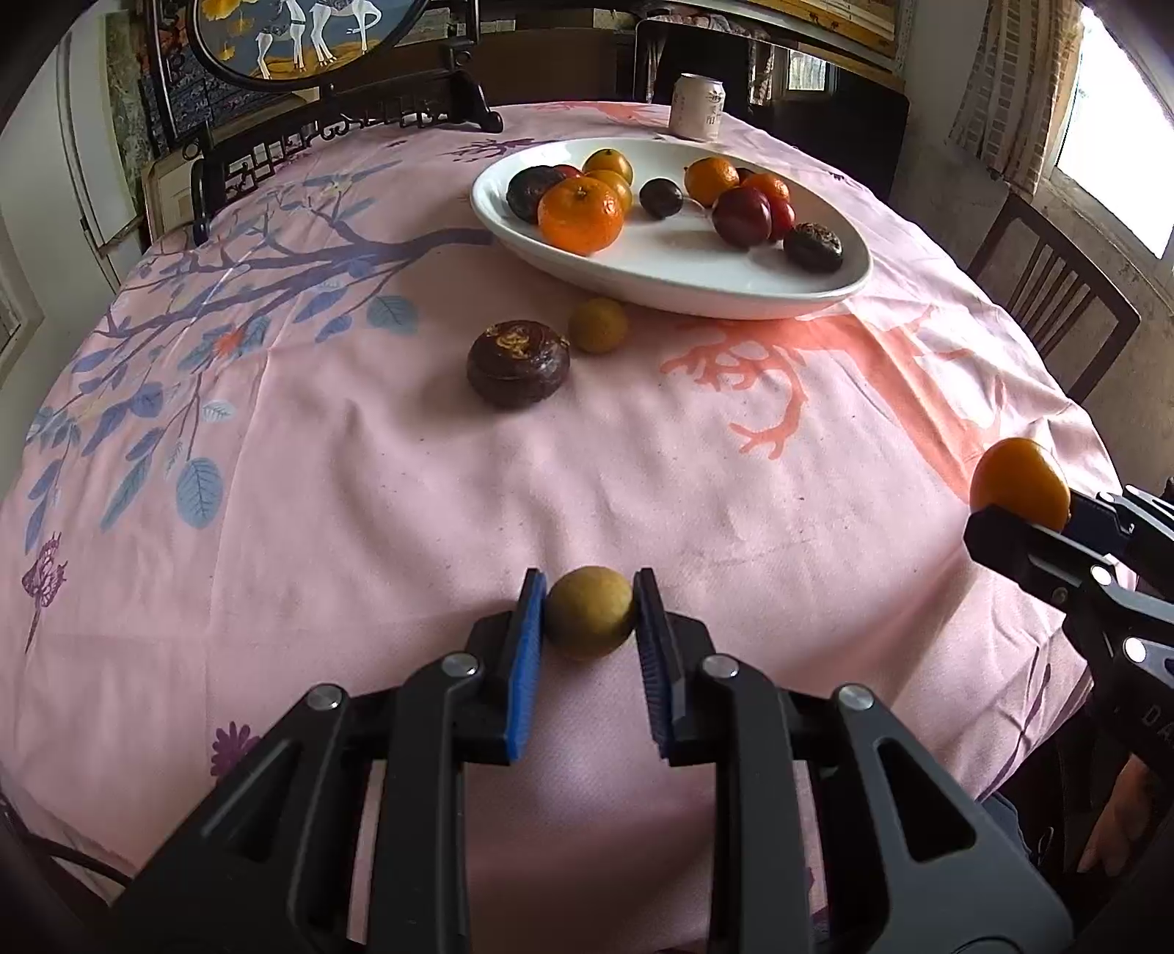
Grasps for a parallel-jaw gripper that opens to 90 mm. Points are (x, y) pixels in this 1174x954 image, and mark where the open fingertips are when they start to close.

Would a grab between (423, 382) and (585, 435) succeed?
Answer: No

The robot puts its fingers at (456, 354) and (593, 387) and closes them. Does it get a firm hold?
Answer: Yes

